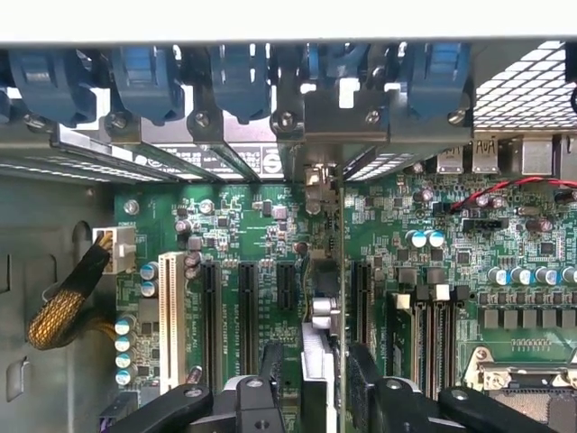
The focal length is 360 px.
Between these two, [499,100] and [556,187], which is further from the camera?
[556,187]

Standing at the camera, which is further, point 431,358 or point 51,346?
point 431,358

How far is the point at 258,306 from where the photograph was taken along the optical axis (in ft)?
0.64

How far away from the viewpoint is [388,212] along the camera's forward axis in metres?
0.20

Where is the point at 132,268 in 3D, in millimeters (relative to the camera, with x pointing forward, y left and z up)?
(195, 86, -26)

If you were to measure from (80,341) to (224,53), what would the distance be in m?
0.17

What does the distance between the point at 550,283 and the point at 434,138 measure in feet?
0.51

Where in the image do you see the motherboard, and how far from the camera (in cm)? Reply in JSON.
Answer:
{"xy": [243, 234], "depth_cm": 19.7}

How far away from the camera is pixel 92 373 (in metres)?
0.18

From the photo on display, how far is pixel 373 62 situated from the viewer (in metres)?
0.08

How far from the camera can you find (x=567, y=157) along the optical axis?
164 mm

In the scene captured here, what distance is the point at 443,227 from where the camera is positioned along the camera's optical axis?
195 millimetres

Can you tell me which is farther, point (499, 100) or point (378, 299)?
point (378, 299)

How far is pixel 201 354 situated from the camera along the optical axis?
7.72 inches

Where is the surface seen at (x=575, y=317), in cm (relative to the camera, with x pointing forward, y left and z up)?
(18.9, -15.5, -5.2)

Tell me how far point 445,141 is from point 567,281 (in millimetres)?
168

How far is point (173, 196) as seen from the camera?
19.7 centimetres

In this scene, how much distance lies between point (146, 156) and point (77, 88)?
33 millimetres

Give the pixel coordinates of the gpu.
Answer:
(324,270)
